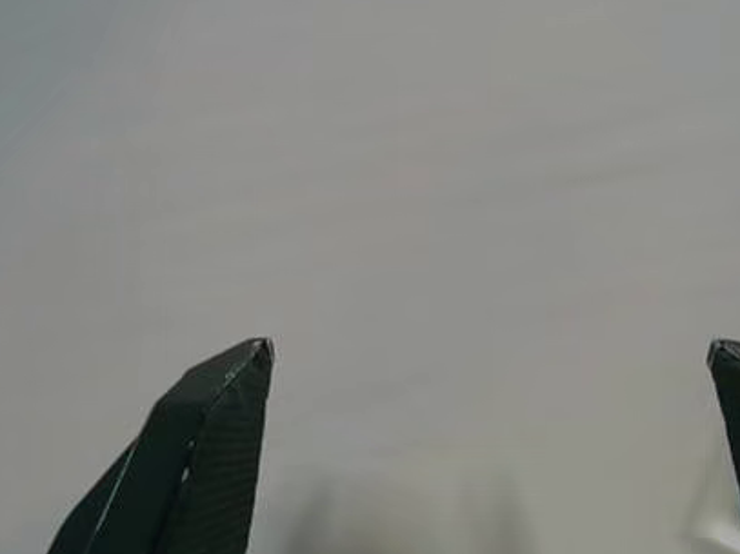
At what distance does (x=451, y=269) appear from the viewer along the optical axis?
41.4cm

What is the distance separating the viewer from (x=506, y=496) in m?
0.33

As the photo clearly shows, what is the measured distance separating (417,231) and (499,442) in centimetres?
14.0

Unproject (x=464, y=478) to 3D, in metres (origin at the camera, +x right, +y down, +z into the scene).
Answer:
(0.044, 0.093, 0.340)

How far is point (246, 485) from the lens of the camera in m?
0.10

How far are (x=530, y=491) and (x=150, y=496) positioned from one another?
0.929ft

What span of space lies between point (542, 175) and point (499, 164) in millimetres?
28

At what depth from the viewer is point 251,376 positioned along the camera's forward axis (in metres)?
0.10

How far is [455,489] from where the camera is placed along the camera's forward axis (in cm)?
33.8

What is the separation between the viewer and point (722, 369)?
103 mm

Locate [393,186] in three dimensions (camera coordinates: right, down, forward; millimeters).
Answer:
(15, -56, 458)

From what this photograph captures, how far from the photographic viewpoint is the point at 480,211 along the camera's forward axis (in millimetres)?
436

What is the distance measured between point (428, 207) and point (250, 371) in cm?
35.0

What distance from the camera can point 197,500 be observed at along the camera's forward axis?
80 millimetres

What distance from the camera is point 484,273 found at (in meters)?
0.41

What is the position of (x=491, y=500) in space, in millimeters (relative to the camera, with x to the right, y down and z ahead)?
(55, 101, 332)
